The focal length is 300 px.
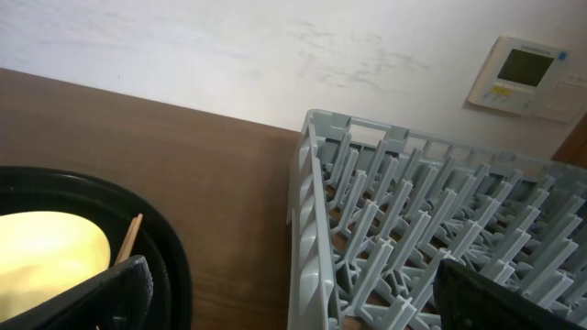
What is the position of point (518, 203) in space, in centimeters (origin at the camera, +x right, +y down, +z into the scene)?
(38.5, 6.6, 49.9)

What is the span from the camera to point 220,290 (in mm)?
273

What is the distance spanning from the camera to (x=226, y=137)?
1.767ft

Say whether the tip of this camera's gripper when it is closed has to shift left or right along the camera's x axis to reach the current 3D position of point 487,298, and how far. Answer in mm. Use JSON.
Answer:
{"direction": "right", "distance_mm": 47}

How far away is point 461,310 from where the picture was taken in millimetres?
80

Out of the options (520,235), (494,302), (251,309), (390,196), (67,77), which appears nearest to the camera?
(494,302)

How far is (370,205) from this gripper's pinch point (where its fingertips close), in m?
0.192

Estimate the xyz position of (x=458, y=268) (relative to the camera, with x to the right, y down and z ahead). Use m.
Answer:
(0.047, 0.029, 0.083)

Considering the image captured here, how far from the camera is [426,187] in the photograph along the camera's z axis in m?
0.442

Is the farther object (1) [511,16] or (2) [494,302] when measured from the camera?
(1) [511,16]

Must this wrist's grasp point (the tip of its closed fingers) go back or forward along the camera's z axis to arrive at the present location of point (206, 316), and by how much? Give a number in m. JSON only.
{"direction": "forward", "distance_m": 0.154}

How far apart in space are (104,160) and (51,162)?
0.057m

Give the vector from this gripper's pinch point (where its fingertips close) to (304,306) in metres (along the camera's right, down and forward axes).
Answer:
(0.009, 0.055, 0.093)

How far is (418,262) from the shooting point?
336 millimetres

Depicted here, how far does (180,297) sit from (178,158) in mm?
247

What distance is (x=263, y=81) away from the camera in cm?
57.9

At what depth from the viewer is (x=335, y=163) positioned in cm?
47.8

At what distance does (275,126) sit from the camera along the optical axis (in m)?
0.621

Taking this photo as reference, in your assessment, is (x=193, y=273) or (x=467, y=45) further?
(x=467, y=45)

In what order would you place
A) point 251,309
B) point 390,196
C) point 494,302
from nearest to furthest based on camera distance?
point 494,302
point 251,309
point 390,196

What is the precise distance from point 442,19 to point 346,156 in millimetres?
297

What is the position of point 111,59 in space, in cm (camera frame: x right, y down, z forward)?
(-34.6, -20.2, 56.9)

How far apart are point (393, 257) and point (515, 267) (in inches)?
7.30

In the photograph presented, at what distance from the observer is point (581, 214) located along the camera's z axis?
17.65 inches

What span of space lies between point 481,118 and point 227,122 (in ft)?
1.683

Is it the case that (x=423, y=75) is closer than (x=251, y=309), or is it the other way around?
(x=251, y=309)

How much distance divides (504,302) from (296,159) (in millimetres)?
353
